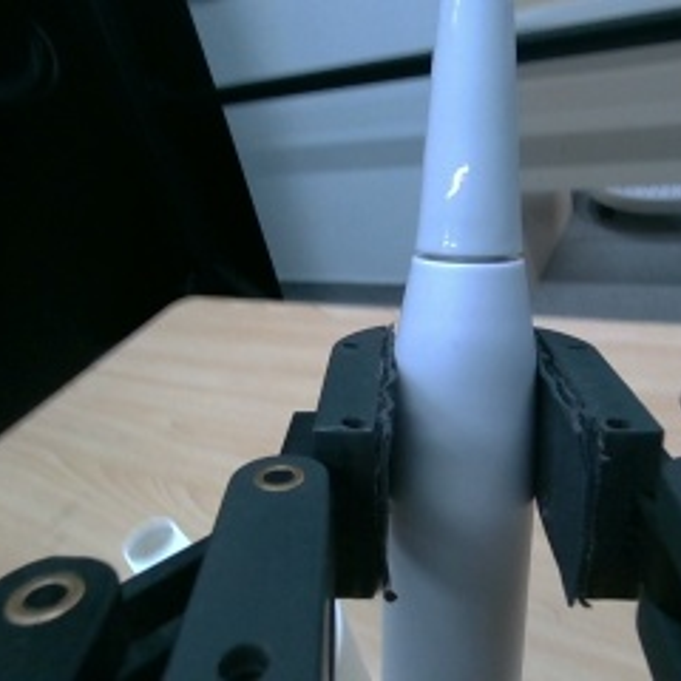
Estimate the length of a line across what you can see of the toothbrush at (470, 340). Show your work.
Actual size ≈ 2.0 cm
Opposite edges: (395, 338), (531, 343)
Size in pixels = √((531 − 395)² + (343 − 338)²) = 136 px
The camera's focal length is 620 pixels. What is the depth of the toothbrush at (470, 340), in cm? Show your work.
Depth = focal length × actual size / size in pixels = 620 × 2.0 / 136 = 9.1 cm
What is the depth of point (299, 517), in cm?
6.3
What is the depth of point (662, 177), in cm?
124.7
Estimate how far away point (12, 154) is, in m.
1.12
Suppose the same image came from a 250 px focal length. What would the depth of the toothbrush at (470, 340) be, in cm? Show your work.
Depth = focal length × actual size / size in pixels = 250 × 2.0 / 136 = 3.7 cm
